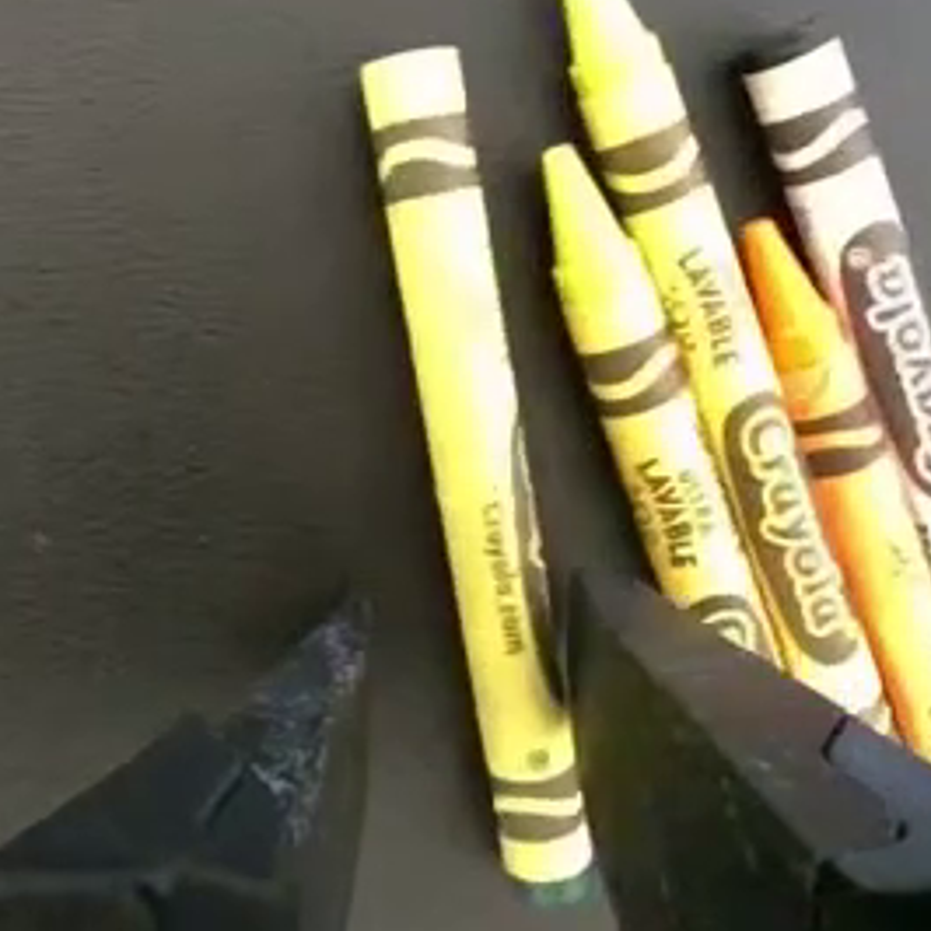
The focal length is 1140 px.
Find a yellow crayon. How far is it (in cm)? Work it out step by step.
Position in the image: (470, 484)
Opposite edges: (406, 55), (560, 895)
Size in the image = sqrt((560 - 406)**2 + (895 - 55)**2) = 854 px
True size ~ 8.0 cm
Depth = focal length * true size / size in the image = 1140 * 8.0 / 854 = 10.7 cm
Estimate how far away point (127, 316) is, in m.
0.10
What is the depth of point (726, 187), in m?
0.11
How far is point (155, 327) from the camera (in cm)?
9.9
